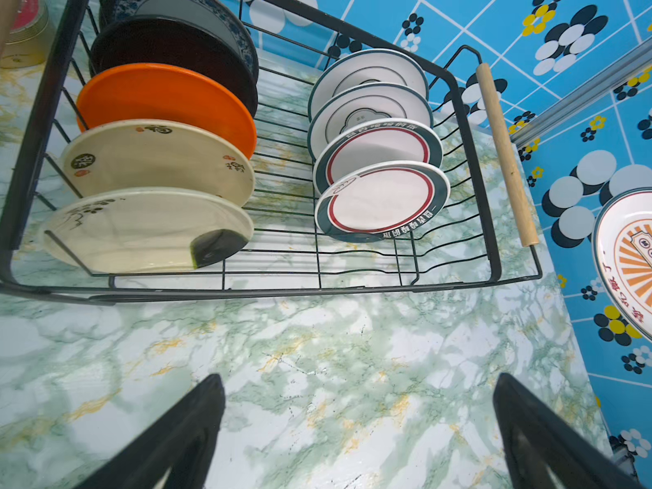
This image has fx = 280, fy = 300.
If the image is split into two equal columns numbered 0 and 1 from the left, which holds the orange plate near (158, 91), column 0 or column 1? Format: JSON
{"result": "column 0"}
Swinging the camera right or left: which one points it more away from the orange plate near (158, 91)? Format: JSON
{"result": "right"}
